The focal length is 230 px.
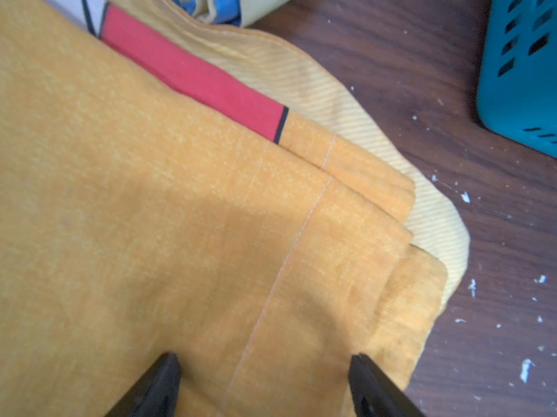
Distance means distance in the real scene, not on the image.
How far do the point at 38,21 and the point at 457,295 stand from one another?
21.8cm

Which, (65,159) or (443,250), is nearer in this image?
(65,159)

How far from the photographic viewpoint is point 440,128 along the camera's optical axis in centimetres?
13.6

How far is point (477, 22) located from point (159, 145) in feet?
0.611

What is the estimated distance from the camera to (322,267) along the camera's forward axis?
9.7cm

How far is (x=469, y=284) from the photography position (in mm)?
143

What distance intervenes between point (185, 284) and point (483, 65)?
0.623 ft

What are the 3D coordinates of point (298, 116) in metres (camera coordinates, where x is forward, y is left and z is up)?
(0.097, -0.008, 0.035)

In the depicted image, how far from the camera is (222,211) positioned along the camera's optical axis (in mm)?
89

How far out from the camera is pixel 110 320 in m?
0.079

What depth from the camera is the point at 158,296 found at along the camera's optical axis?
8.2 centimetres

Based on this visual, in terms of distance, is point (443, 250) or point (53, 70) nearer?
point (53, 70)

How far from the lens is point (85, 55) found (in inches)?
2.95

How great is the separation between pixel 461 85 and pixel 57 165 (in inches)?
7.73

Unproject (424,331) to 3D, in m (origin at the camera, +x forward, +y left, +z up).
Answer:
(0.116, -0.070, -0.056)

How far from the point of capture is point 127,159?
0.263ft
